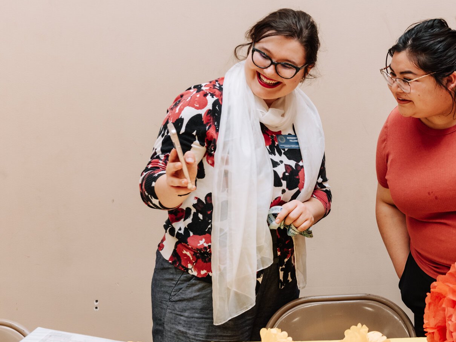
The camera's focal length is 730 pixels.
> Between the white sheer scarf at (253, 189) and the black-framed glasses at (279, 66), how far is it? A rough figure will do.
0.3 m.
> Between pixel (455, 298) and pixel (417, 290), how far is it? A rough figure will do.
0.6 m.
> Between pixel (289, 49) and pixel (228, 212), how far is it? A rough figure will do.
0.5 m.
